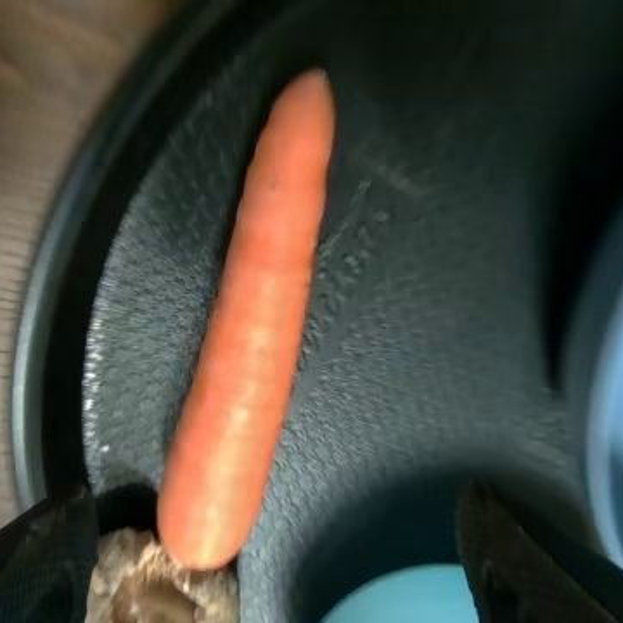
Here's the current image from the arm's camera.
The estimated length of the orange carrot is 5.6 inches.
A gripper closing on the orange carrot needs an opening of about 0.9 inches.
